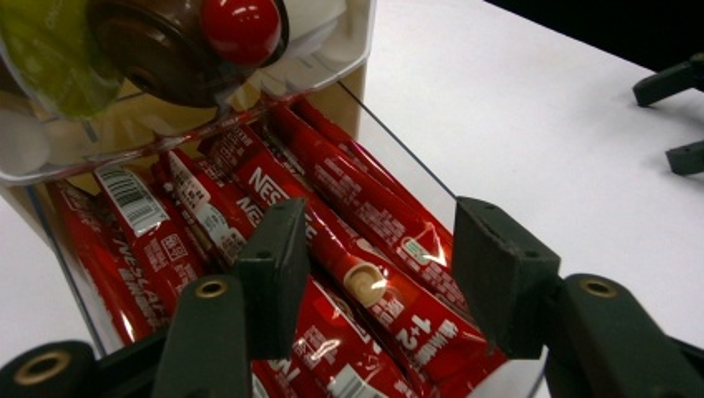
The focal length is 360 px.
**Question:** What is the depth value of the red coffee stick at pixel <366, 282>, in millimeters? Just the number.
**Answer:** 124

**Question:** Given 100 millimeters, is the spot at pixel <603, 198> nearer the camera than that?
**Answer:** nope

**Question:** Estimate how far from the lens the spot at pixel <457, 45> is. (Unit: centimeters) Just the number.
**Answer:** 39

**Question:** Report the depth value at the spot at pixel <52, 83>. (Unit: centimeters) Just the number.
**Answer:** 9

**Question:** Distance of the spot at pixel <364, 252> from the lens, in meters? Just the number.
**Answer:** 0.13

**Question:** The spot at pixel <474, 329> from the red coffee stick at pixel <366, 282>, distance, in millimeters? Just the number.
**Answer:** 39

